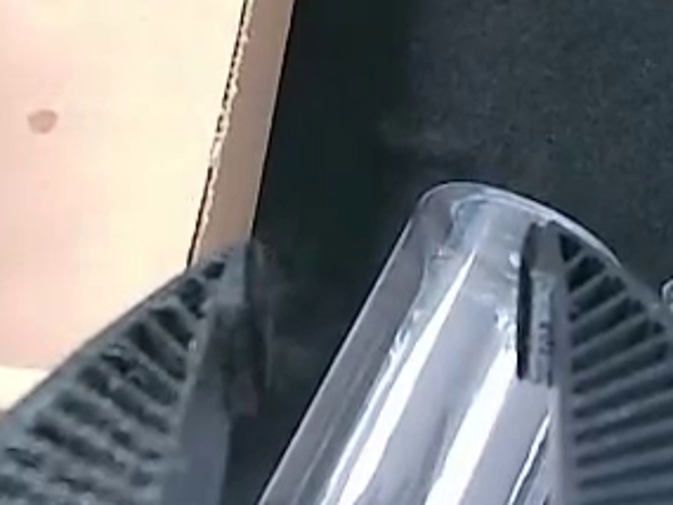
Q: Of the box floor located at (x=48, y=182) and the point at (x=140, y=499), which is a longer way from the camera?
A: box floor located at (x=48, y=182)
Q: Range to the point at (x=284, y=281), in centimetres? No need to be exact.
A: 22
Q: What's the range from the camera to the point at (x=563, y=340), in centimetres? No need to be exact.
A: 12
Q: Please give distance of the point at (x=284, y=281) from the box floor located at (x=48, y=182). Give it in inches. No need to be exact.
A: 2
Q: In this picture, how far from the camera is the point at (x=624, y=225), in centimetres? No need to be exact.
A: 22
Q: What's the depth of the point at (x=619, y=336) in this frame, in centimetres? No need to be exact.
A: 12
